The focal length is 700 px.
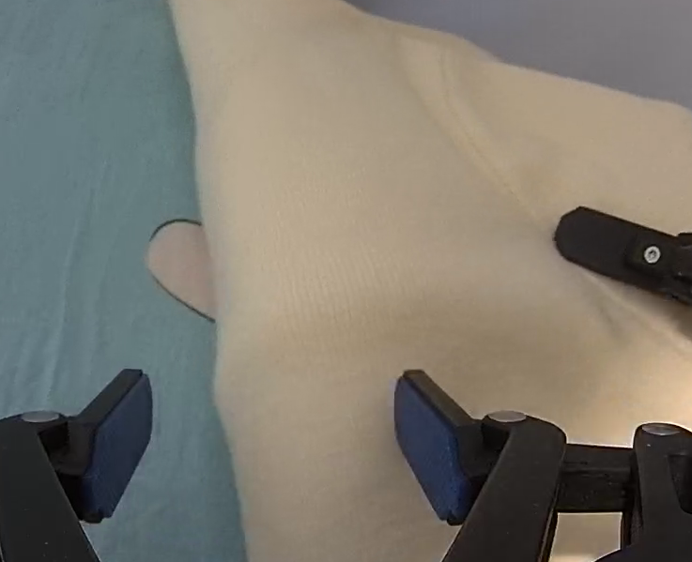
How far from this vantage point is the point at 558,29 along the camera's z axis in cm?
47.7

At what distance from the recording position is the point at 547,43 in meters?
0.488

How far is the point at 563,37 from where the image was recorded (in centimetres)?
48.4

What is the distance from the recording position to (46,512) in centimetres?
7.3

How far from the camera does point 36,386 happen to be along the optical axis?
7.18 inches

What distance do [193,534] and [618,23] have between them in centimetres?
46.4

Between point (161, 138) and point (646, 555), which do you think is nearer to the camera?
point (646, 555)

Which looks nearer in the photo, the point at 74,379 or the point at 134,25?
the point at 74,379

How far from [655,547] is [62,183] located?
0.218 metres

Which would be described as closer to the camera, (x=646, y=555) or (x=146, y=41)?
(x=646, y=555)

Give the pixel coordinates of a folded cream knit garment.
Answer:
[361, 235]

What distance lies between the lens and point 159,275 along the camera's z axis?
228 millimetres

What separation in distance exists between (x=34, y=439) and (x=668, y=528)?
0.083 m

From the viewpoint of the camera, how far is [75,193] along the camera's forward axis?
0.752ft

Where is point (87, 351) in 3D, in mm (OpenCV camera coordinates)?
(-76, 22, 198)

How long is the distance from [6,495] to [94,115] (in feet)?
0.692

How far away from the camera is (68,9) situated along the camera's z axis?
11.14 inches

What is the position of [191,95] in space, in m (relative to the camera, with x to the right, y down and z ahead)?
(-0.067, -0.080, 0.292)
